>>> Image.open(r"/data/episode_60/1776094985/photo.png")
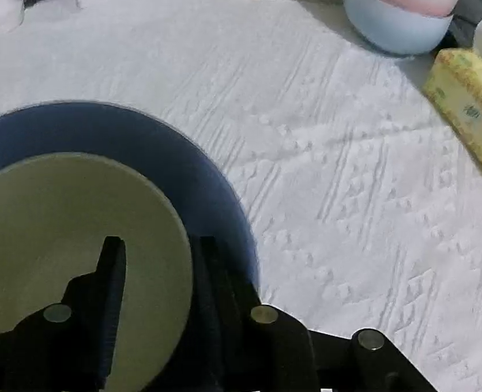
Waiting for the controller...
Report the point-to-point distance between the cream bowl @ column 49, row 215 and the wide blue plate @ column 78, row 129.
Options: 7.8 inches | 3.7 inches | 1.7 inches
1.7 inches
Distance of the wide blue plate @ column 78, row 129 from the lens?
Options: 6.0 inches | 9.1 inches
6.0 inches
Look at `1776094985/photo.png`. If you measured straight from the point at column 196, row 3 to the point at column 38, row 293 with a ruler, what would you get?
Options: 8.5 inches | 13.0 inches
13.0 inches
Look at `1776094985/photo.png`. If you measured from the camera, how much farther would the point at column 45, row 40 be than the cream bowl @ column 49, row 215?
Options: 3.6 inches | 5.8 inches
5.8 inches
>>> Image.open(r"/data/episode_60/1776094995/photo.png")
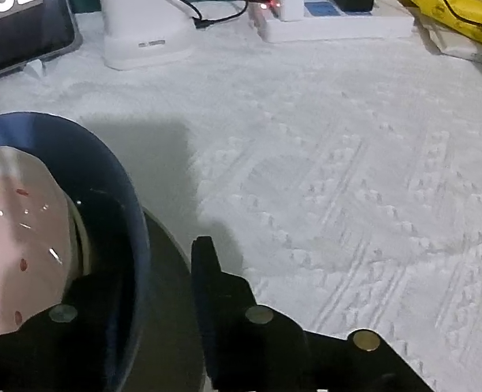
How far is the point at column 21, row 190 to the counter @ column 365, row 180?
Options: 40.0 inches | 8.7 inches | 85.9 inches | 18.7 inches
8.7 inches
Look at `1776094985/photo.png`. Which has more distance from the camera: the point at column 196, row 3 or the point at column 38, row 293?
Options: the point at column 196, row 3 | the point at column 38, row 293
the point at column 196, row 3
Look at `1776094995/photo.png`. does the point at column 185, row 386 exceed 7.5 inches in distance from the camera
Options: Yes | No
No
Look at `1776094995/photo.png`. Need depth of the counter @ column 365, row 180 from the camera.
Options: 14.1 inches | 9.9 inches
9.9 inches
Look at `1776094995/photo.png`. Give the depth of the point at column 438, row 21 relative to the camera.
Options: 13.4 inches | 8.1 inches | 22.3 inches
13.4 inches
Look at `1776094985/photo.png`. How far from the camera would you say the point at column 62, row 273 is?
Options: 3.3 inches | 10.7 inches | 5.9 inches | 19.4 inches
5.9 inches
